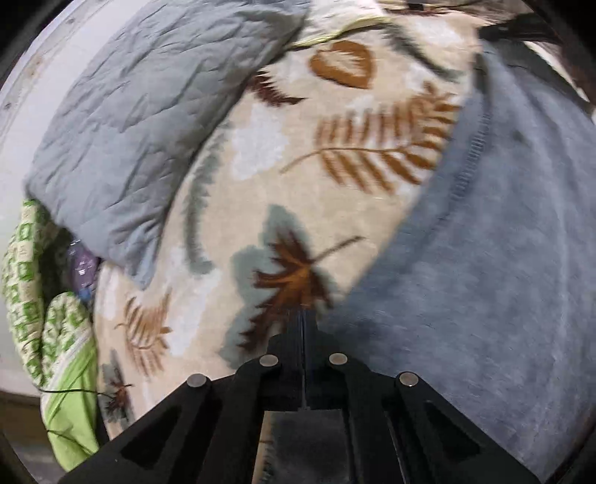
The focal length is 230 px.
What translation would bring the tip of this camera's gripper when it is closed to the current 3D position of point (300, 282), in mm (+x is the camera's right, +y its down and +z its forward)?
(3, -15, 49)

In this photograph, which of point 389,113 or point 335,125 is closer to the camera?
point 389,113

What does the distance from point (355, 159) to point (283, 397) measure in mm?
188

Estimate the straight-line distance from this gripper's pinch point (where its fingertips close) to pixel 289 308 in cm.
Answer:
4.7

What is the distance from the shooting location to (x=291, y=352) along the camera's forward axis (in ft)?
0.284

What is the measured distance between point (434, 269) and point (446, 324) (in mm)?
35

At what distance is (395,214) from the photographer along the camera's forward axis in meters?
0.159

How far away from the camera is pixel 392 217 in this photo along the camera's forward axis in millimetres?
160

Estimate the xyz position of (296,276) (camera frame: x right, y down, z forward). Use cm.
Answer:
(-0.1, 1.6, 18.3)

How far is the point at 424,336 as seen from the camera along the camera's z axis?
0.113 meters

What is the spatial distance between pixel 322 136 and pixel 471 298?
0.196m

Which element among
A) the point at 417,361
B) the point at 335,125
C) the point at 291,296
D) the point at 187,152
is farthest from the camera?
the point at 187,152

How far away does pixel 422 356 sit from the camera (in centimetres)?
11.0

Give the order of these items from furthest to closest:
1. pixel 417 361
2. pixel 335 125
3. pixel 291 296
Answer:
1. pixel 335 125
2. pixel 291 296
3. pixel 417 361

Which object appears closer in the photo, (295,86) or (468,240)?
(468,240)

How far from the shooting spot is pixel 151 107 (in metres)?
0.204

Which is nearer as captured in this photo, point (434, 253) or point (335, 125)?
point (434, 253)

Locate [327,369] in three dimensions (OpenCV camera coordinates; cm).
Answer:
(1.1, 4.1, 7.7)

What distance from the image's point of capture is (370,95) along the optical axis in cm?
19.7

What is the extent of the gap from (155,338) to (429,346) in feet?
0.965

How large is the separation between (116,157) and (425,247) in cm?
34.7

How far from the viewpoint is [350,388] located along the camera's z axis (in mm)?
63

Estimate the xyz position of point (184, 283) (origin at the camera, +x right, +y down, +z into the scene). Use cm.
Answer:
(-12.9, 3.1, 24.0)

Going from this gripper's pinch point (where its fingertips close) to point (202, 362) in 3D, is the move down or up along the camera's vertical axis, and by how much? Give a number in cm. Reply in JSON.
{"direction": "down", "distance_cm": 7.3}

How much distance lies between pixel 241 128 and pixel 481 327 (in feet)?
1.077

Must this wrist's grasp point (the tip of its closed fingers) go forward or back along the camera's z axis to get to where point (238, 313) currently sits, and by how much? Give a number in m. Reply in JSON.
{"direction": "forward", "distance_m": 0.066}

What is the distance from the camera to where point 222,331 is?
0.655 feet
